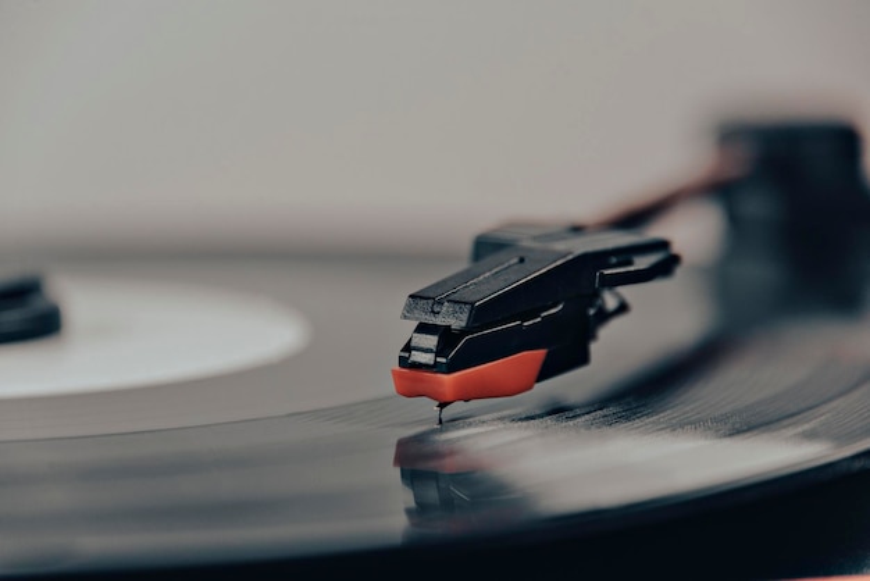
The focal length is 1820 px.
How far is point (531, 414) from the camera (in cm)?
23.0
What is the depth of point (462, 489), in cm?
20.3
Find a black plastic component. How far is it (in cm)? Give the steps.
Location: (530, 298)
Endpoints: (399, 353), (669, 248)
Span in the image = √((669 − 399)² + (353 − 248)²) = 290 px
True span ≈ 3.8 cm
Depth = focal length × true span / span in the image = 1820 × 3.8 / 290 = 23.8 cm
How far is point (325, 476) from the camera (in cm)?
21.0
